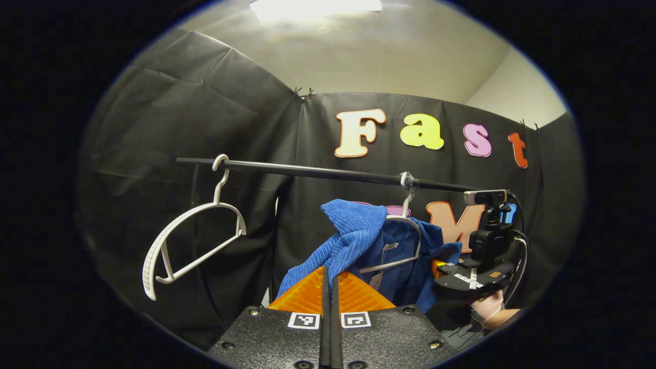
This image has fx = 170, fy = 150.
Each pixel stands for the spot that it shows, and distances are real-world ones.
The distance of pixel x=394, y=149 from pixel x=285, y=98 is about 27 inches.
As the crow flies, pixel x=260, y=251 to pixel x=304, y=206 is 13 inches.
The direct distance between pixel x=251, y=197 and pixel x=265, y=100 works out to 21 inches.
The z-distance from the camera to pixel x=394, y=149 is 30 inches.
